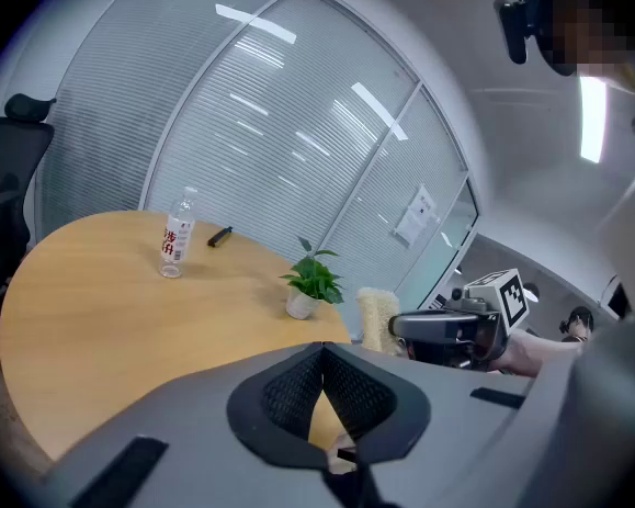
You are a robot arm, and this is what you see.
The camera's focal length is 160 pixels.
**Which of the surface at (312,233) and the surface at (309,286) is at the greater distance from the camera?**
The surface at (312,233) is the more distant one.

**Depth-wise, how much farther is the surface at (438,154) than the surface at (278,308), in millimeters?**
623 millimetres behind.

**what is distance of the surface at (437,192) to the camera
Give it in millimeters.**
The camera is 1242 millimetres from the surface at (437,192).

**does the surface at (292,275) sit further than 300 millimetres away from the lens
Answer yes or no.**
Yes.

**how far away is the surface at (366,272) from the camera in this shot
Give it in millimeters.**
Close to 1324 millimetres.

